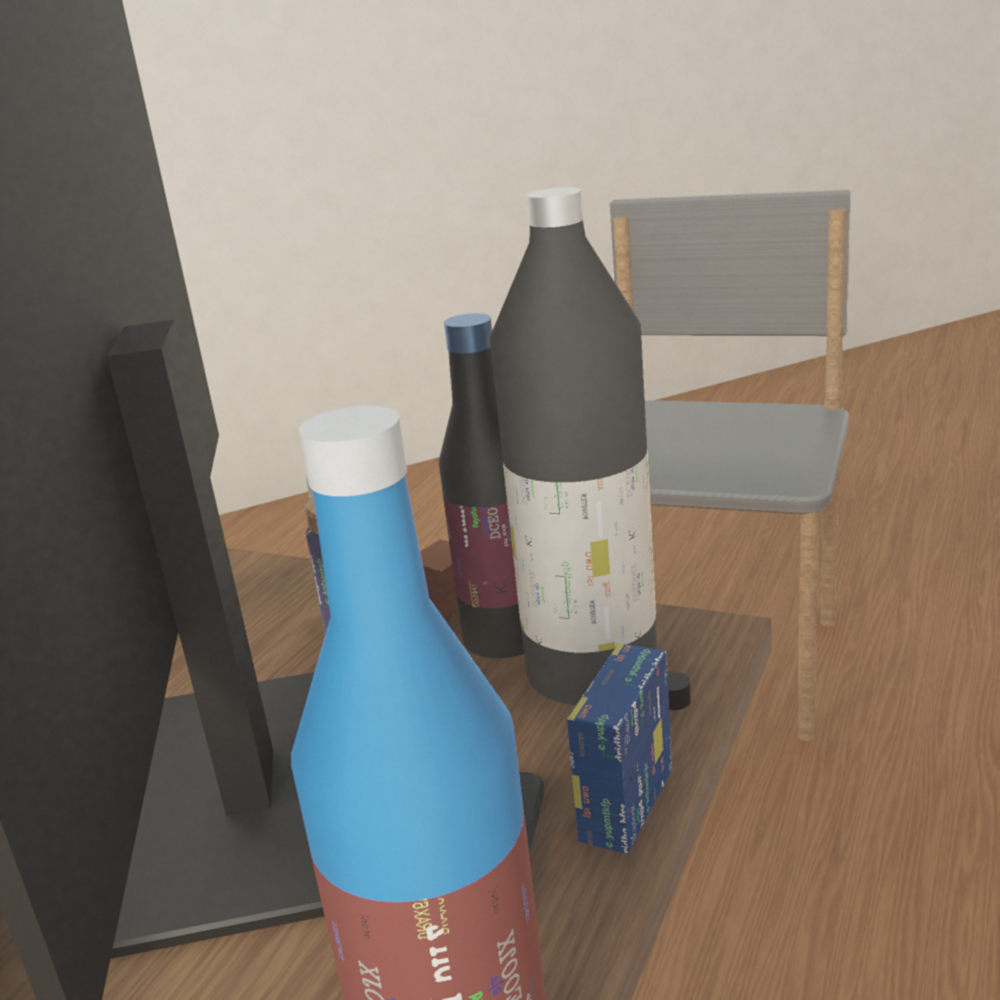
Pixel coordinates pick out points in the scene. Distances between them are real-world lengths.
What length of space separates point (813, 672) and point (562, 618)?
50.00 inches

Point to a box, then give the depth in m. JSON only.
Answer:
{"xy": [620, 747], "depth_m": 0.545}

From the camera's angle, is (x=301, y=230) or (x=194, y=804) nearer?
(x=194, y=804)

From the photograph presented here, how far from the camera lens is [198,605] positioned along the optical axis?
566 millimetres

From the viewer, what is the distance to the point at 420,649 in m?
0.34

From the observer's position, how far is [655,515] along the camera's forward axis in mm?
2741

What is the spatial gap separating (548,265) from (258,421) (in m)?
2.47

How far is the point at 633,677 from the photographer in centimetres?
57.8

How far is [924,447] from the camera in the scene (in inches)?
116.09

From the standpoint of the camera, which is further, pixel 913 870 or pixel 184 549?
pixel 913 870

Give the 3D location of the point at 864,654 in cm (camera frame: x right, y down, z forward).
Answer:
(69.5, 29.5, 210.1)

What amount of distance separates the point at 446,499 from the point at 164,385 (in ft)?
0.81

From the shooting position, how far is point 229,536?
2.89 metres

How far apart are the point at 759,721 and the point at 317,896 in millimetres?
1508

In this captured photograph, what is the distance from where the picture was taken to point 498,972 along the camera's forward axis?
0.38m

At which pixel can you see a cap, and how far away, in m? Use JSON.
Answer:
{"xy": [678, 690], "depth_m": 0.677}

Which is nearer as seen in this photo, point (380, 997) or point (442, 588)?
point (380, 997)

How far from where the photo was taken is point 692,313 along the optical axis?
2042 mm

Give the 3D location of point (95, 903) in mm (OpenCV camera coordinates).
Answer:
(-136, 135, 370)
